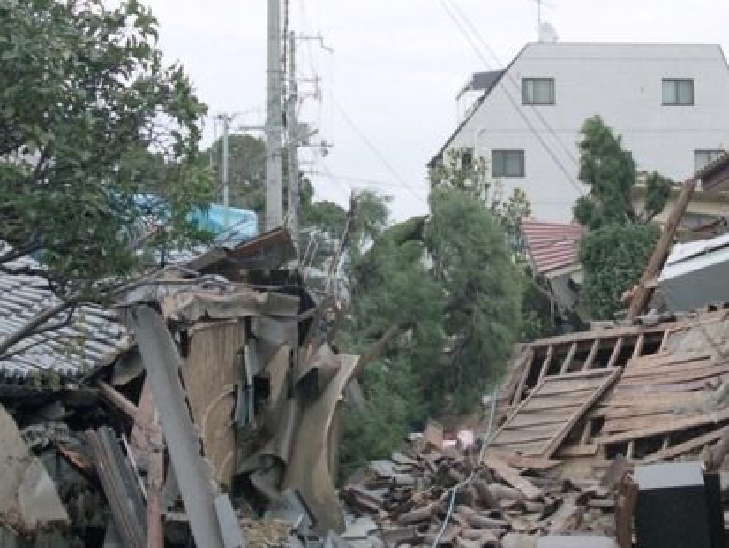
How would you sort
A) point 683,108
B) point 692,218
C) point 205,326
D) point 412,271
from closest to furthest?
point 205,326, point 412,271, point 692,218, point 683,108

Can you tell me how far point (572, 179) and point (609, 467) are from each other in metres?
27.8

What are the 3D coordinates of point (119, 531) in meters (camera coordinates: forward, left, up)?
(7.33, 1.42, -1.50)

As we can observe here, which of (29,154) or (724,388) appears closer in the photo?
(29,154)

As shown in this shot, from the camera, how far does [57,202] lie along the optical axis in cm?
649

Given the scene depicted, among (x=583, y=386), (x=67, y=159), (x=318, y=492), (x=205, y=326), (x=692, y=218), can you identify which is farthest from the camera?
(x=692, y=218)

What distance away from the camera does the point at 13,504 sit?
604cm

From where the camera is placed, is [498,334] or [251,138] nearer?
[498,334]

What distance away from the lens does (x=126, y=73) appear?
6.85 metres

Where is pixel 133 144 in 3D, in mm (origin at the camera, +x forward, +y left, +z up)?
(6910, 1263, 713)

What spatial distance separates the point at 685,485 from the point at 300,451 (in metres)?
6.00

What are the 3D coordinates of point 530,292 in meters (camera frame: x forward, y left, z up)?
(28.22, -3.83, -0.43)

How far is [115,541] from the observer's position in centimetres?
730

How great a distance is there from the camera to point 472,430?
19.2 m

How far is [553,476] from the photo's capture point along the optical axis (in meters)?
15.1

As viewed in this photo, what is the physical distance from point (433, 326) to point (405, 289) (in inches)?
38.6

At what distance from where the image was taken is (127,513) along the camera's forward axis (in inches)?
291

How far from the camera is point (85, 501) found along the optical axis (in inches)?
305

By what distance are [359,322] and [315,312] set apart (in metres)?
7.38

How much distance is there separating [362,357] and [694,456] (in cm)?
488

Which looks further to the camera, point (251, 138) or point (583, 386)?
point (251, 138)

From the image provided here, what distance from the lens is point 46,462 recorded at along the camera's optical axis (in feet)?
24.3

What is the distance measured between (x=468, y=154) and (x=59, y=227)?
25.0 m
